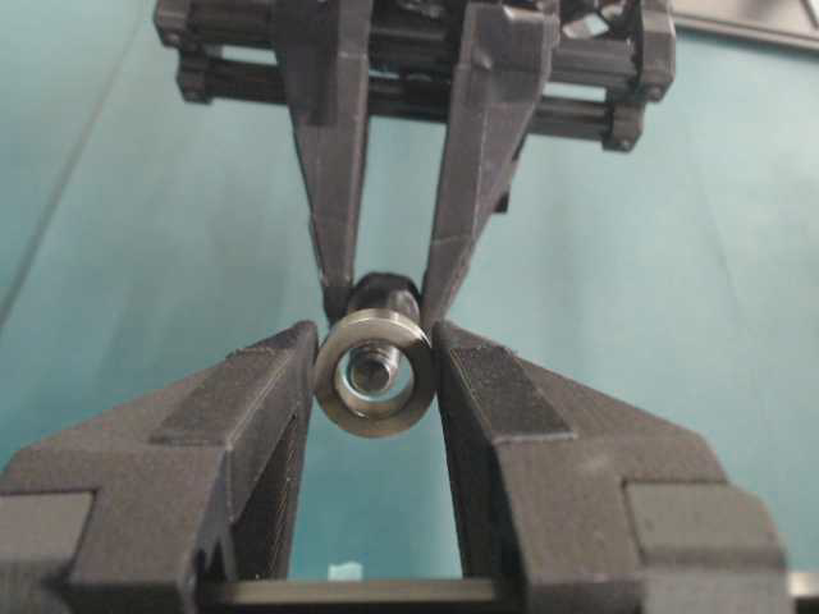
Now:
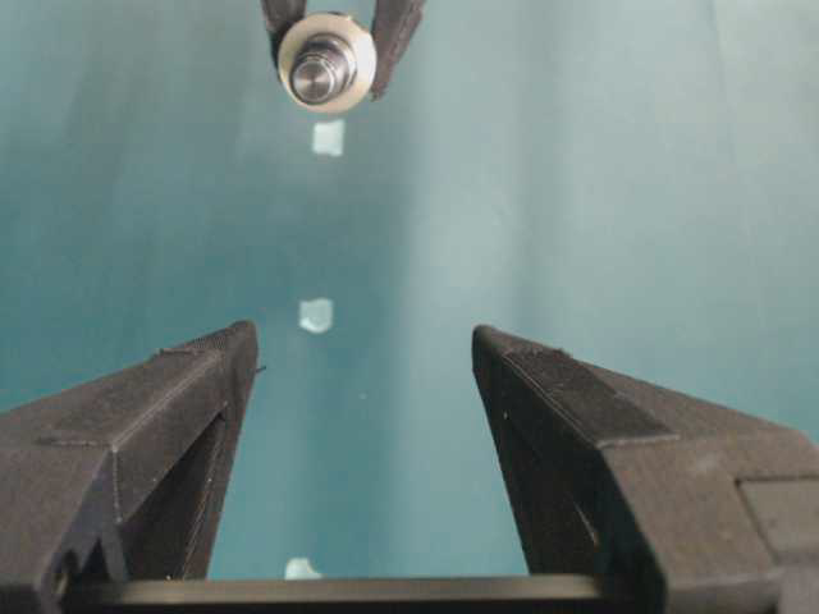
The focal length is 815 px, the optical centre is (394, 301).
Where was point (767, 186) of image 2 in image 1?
[809, 409]
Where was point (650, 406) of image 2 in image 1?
on the gripper
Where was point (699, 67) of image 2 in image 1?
[725, 288]
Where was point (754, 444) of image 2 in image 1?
on the gripper
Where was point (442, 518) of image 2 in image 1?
out of view
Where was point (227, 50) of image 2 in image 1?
[257, 277]
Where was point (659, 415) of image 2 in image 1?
on the gripper
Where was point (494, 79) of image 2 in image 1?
[523, 303]
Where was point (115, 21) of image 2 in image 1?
[148, 249]
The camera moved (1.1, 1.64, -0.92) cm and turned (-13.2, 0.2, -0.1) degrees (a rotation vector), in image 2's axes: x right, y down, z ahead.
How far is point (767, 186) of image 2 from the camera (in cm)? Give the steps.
In image 1: (809, 409)
Lens distortion: small
Corrected for the turn = (809, 409) rotated by (13.2, -0.2, 0.1) degrees = (804, 221)
Shift in x = 804 − 767 = 37 px
Pixels from centre = 804 − 394 = 410 px
Depth = (focal length × move right − pixels from centre × move ahead) / shift = (815 × 1.1 − 410 × (-0.92)) / 37 = (896.5 − (-377.2)) / 37 = 1273.7 / 37 = 34.4 cm
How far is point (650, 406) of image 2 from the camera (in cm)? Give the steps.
In image 1: it moves with the camera, so can't triangulate
Estimated depth ≈ 10.1 cm
